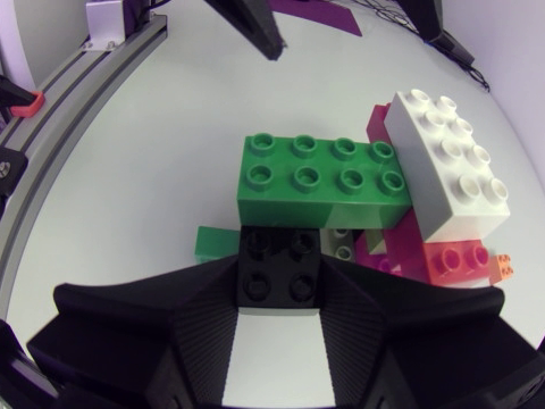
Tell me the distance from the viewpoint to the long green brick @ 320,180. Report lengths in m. 0.093 meters
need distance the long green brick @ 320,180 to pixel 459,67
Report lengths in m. 0.899 meters
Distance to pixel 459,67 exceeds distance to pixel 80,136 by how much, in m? 0.407 meters
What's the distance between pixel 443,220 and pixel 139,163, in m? 0.214 meters
